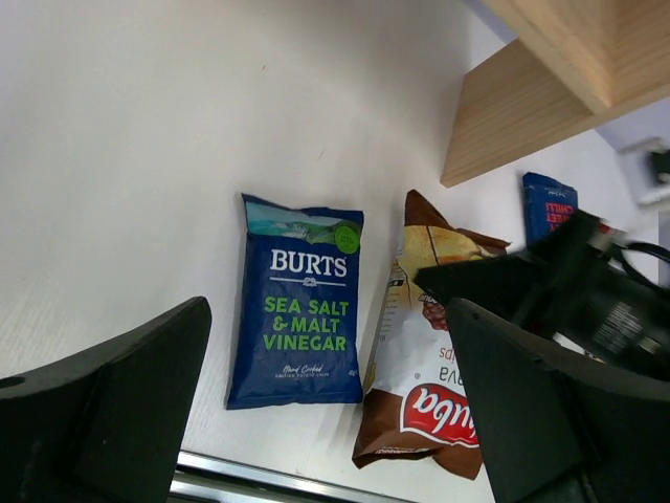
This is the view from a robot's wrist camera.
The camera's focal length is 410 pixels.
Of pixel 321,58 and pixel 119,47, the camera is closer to pixel 119,47.
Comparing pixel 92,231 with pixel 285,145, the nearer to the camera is pixel 92,231.
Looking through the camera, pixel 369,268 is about 46.0 cm away.
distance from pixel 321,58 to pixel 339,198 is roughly 17.1 cm
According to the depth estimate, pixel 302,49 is 46.6 cm from the camera.
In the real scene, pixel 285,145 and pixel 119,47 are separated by 17.2 cm, point to point.
